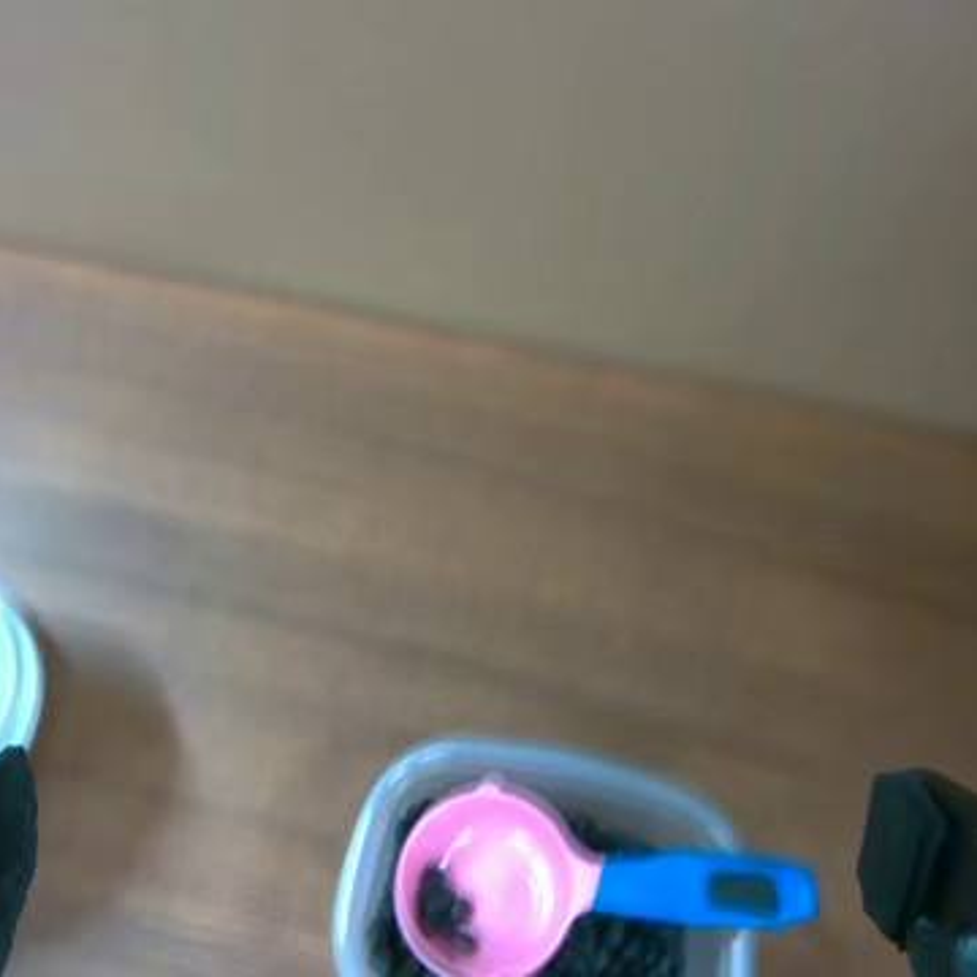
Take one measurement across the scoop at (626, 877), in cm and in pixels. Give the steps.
Real size ≈ 16.4 cm
Opposite edges: (397, 877), (812, 877)
Size in the image = 812 - 397 = 415 px
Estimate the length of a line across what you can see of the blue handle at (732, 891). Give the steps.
Real size ≈ 8.2 cm
Opposite edges: (602, 885), (818, 895)
Size in the image = sqrt((818 - 602)^2 + (895 - 885)^2) = 216 px
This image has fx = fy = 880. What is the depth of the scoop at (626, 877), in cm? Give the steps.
Distance from the camera = focal length * real size / size in the image = 880 * 16.4 / 415 = 34.8 cm
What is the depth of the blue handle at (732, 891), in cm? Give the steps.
Distance from the camera = focal length * real size / size in the image = 880 * 8.2 / 216 = 33.4 cm
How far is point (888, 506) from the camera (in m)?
0.543
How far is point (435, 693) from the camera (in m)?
0.462
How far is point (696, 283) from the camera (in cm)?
52.9
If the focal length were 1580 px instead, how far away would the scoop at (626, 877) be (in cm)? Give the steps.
Distance from the camera = focal length * real size / size in the image = 1580 * 16.4 / 415 = 62.4 cm
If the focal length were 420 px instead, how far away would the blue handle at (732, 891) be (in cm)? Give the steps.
Distance from the camera = focal length * real size / size in the image = 420 * 8.2 / 216 = 15.9 cm
